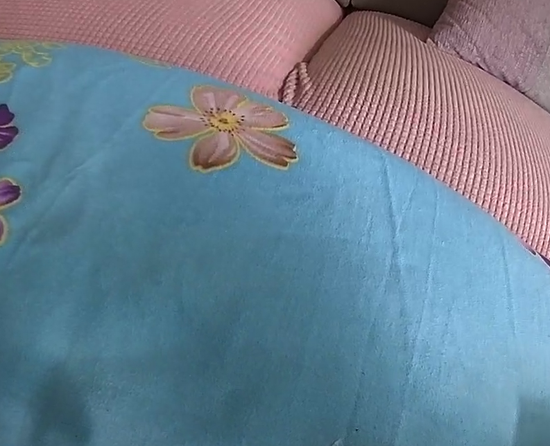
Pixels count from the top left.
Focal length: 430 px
Query: Camera-to-surface at (x=394, y=109) range?
(a) 37.1 centimeters (b) 21.3 centimeters (c) 12.2 centimeters
Result: a
Query: Camera-to-surface at (x=441, y=70) range?
(a) 77.1 centimeters (b) 49.4 centimeters (c) 188.3 centimeters (d) 120.5 centimeters
Result: b
Query: Camera-to-surface at (x=109, y=206) range?
(a) 18.5 centimeters (b) 9.1 centimeters
Result: a
Query: Camera-to-surface at (x=380, y=58) range?
(a) 23.4 centimeters (b) 46.2 centimeters (c) 11.8 centimeters
Result: b
